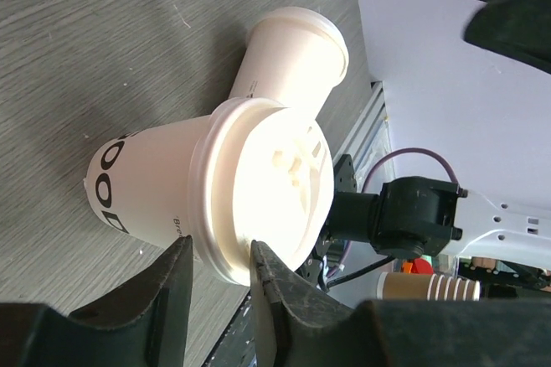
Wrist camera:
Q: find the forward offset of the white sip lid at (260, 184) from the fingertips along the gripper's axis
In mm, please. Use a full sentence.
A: Moving straight along its axis, the tool tip reaches the level of the white sip lid at (260, 184) after 20 mm.
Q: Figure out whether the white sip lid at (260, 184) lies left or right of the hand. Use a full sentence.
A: Aligning the TCP with the white sip lid at (260, 184) requires a shift to the right.
